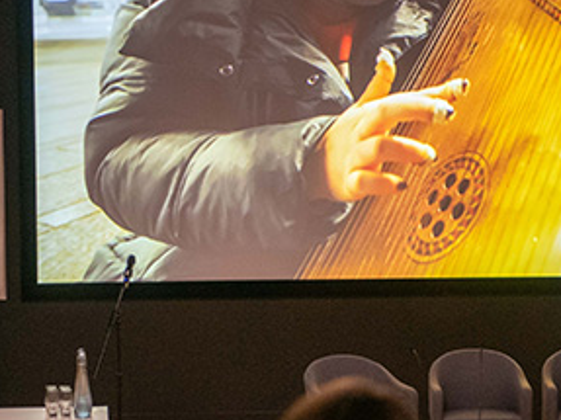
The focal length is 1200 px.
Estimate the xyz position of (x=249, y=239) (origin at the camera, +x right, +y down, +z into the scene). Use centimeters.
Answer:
(-19, 18, 745)

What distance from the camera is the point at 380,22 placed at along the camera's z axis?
24.1 feet

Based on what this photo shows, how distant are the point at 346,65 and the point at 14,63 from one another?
2052mm

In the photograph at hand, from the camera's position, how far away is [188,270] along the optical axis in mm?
7484

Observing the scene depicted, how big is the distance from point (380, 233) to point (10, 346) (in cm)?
242

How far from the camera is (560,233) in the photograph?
7.48 metres

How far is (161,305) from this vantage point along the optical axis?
7633 millimetres

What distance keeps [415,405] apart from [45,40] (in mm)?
3145

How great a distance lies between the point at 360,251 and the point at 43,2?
96.7 inches

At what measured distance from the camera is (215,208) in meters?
7.43

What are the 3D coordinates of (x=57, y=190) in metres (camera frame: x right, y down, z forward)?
(-1.37, -0.12, 7.50)

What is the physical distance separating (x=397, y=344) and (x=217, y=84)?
6.59 feet

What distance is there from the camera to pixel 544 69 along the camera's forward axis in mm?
7368

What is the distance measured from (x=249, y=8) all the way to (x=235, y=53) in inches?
11.2

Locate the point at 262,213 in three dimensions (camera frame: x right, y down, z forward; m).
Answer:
(-0.11, 0.02, 7.42)

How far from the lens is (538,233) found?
748cm

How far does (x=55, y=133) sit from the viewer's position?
7.47 metres

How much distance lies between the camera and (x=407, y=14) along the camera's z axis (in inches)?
290
